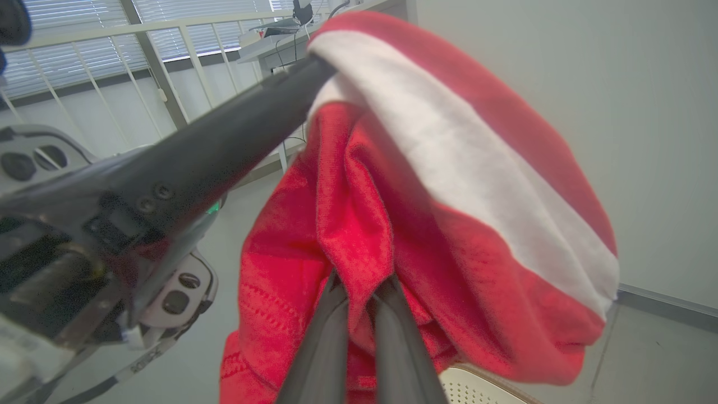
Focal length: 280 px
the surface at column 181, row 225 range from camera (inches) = 3.1
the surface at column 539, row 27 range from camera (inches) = 19.9
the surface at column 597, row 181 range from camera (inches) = 22.2
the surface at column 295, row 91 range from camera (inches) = 3.1
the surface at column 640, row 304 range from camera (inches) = 25.7
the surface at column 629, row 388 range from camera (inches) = 20.1
